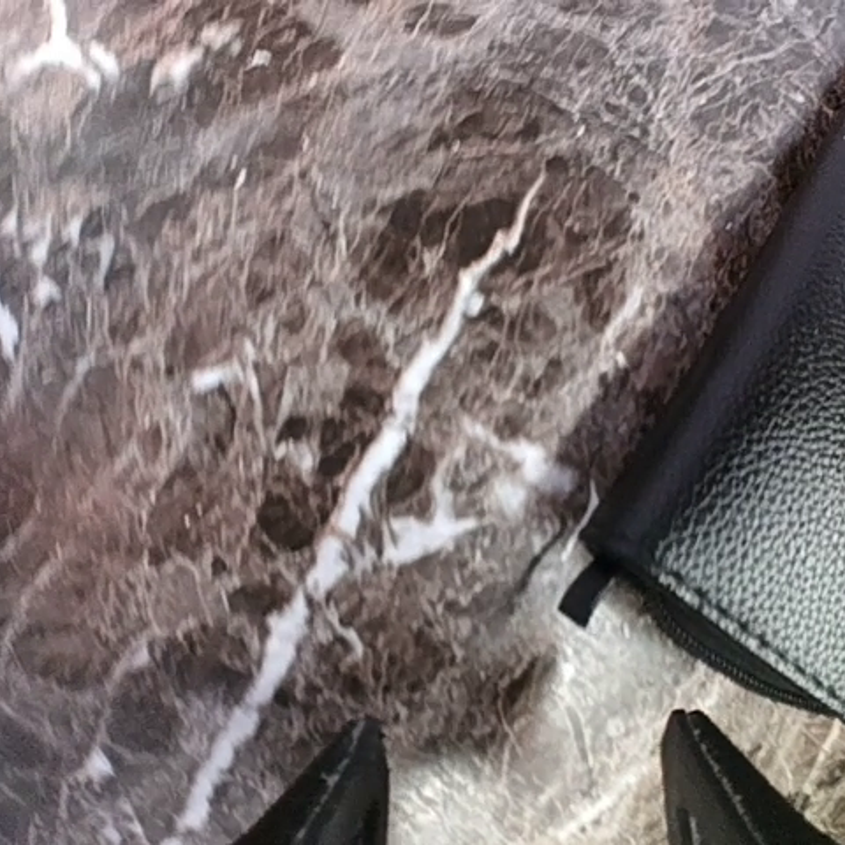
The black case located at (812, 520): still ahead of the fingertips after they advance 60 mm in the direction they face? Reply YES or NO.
NO
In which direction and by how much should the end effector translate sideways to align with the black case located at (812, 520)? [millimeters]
57 mm to the right
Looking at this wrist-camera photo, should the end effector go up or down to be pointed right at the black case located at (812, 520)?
up
